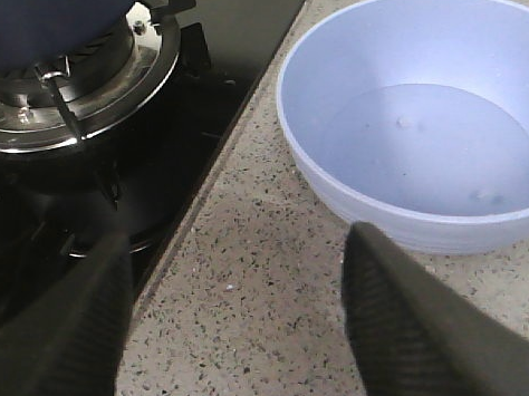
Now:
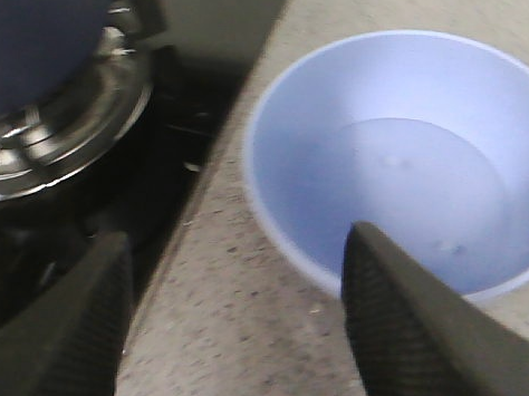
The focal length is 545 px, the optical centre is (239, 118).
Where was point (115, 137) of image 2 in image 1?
[142, 102]
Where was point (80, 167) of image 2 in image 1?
[108, 126]
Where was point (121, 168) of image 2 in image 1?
[148, 129]
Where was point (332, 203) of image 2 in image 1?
[358, 161]
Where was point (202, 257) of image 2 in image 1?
[228, 209]
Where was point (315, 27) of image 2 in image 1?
[340, 8]
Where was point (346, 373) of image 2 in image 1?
hidden
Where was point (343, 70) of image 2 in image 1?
[372, 32]
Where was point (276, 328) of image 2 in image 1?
[302, 275]
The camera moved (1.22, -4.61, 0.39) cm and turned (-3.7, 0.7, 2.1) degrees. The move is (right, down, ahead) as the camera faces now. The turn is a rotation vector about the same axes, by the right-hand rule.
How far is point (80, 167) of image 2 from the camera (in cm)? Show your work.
Same point in image 1: (108, 126)
Lens distortion: small
With the camera's turn undone = (108, 126) rotated by (3.7, -0.7, -2.1) degrees = (101, 96)
Disparity in y = 96 - 167 = -71 px
Pixels from centre = 96 - 118 = -22 px
Depth = (focal length * move down - pixels from centre * move ahead) / disparity = (545 * (-4.61) - (-22) * 0.39) / (-71) = (-2512.45 - (-8.58)) / (-71) = -2503.87 / (-71) = 35.3 cm
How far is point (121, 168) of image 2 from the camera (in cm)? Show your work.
Same point in image 1: (148, 129)
Lens distortion: small
With the camera's turn undone = (148, 129) rotated by (3.7, -0.7, -2.1) degrees = (141, 97)
Disparity in y = 97 - 168 = -71 px
Pixels from centre = 97 - 118 = -21 px
Depth = (focal length * move down - pixels from centre * move ahead) / disparity = (545 * (-4.61) - (-21) * 0.39) / (-71) = (-2512.45 - (-8.19)) / (-71) = -2504.26 / (-71) = 35.3 cm
